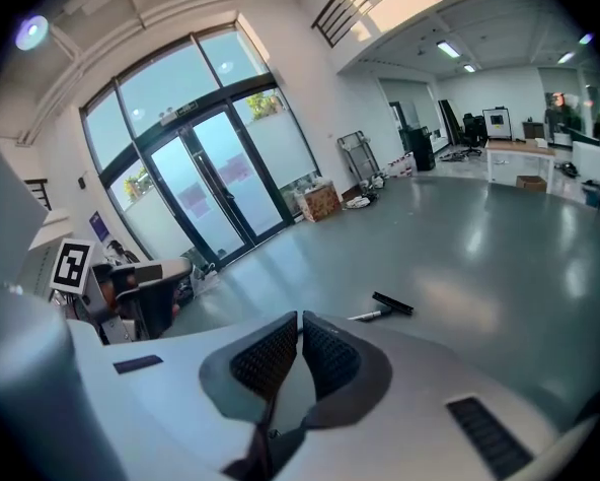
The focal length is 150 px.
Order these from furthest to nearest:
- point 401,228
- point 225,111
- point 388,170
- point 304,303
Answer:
point 388,170 > point 225,111 > point 401,228 > point 304,303

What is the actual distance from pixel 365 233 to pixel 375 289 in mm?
791

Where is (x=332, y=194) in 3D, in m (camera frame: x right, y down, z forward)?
(0.568, -0.796, 2.542)

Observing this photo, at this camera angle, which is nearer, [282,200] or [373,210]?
[373,210]

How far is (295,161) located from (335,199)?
1022 millimetres

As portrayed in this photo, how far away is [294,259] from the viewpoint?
1.873 m

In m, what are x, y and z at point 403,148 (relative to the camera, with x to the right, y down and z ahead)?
(2.674, -2.355, 3.124)

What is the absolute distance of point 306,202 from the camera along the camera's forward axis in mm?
2396

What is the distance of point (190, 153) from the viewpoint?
193.7cm

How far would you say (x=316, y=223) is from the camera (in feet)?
8.132

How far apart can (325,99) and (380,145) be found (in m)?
1.528

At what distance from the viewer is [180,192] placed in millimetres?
2057

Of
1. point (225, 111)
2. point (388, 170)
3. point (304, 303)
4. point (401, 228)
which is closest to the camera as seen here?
point (304, 303)

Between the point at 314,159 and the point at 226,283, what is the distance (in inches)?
103.90

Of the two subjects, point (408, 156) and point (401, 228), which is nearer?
point (401, 228)

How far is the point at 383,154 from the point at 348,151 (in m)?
1.113

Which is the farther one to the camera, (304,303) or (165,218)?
(165,218)

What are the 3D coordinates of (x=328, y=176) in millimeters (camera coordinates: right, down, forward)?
(536, -1198, 2688)

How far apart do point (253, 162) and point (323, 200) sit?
1.343 meters

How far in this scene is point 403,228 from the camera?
1.404 metres

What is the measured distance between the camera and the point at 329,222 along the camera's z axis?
2.307m

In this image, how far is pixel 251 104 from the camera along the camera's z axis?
204.0cm

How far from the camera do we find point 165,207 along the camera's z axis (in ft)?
6.613
